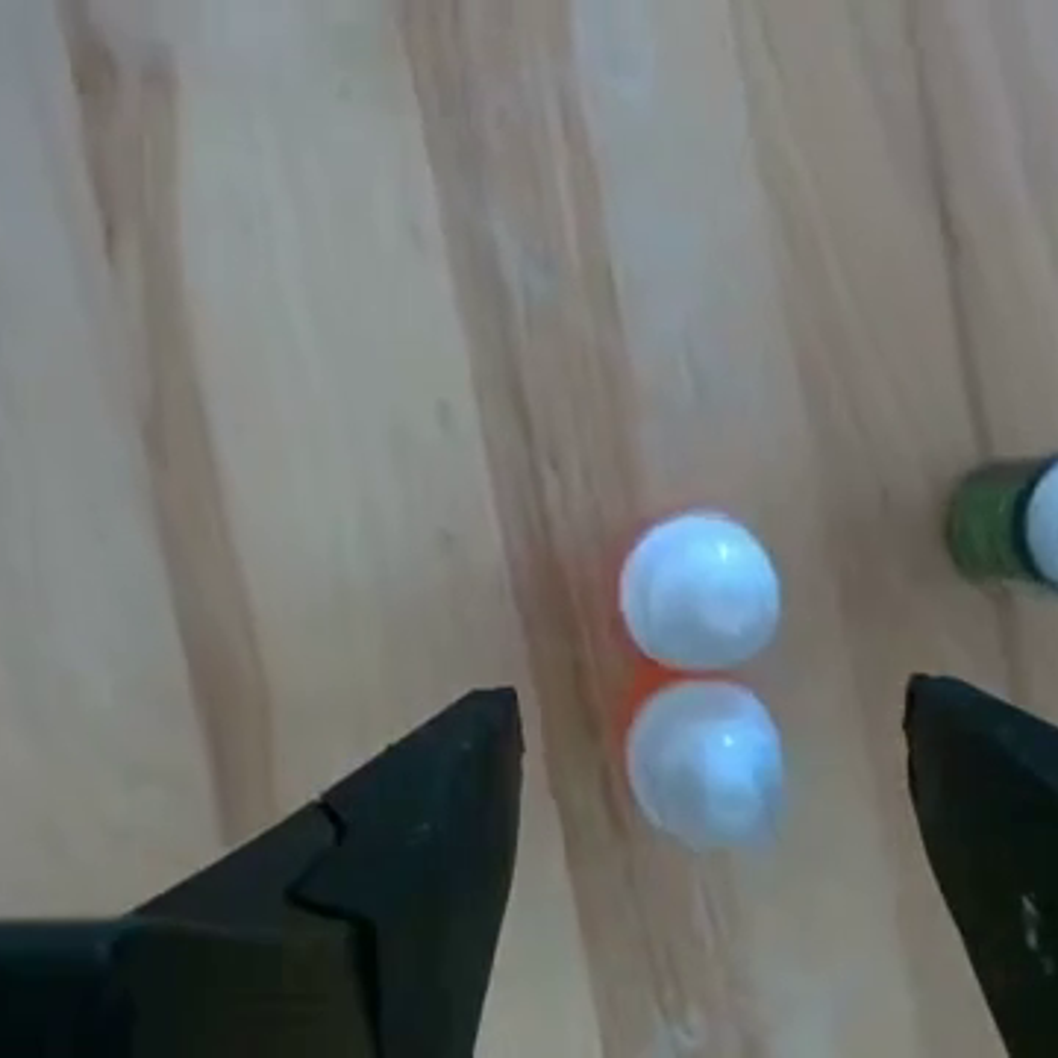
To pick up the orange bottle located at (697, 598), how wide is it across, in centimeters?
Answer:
1.7 centimeters
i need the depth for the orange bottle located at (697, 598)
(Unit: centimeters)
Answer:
9.6 centimeters
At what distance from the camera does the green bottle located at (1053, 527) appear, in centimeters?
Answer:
10.9 centimeters
